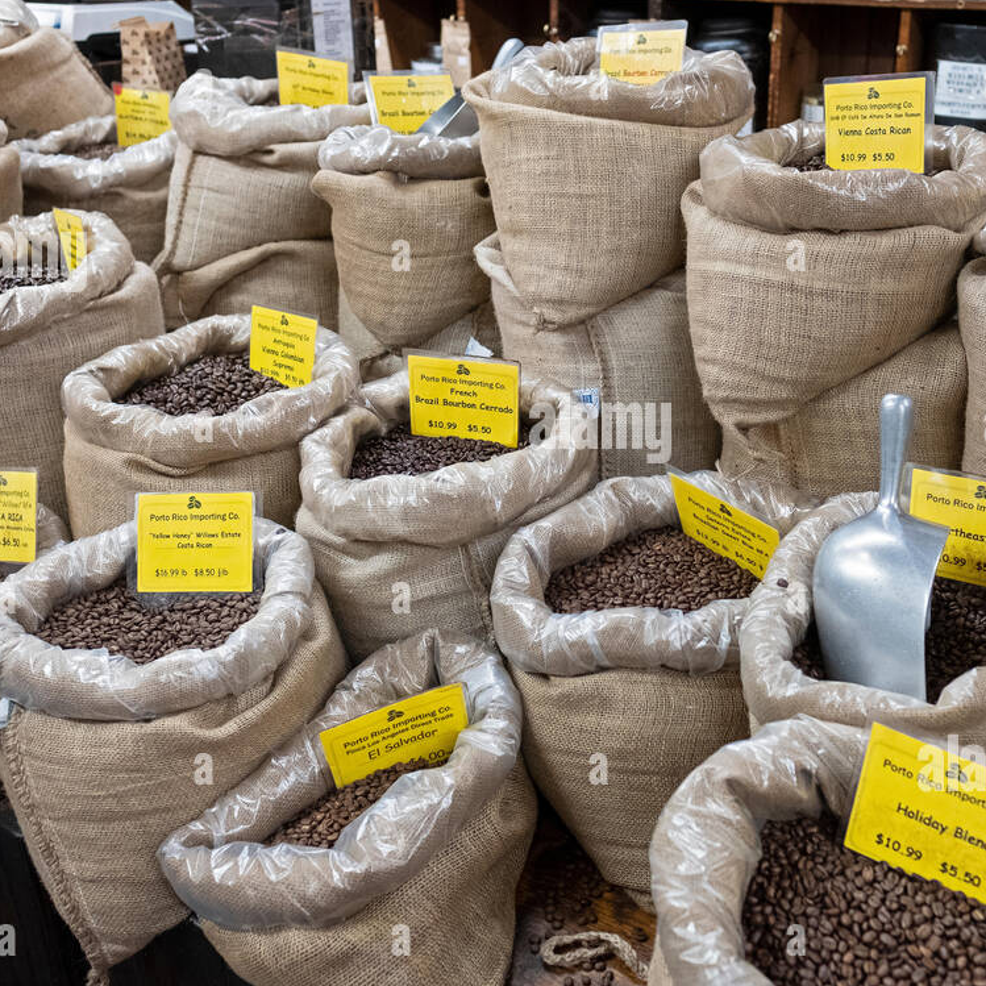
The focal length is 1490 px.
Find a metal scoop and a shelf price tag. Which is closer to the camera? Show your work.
Metal scoop: at (880, 578), depth ≈ 130.7 cm
Shelf price tag: at (952, 822), depth ≈ 112.5 cm
Compare the depths: 112.5 < 130.7
Closer to the camera: shelf price tag
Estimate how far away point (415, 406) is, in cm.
174.5
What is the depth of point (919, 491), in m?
1.38
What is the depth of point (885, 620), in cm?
129.1
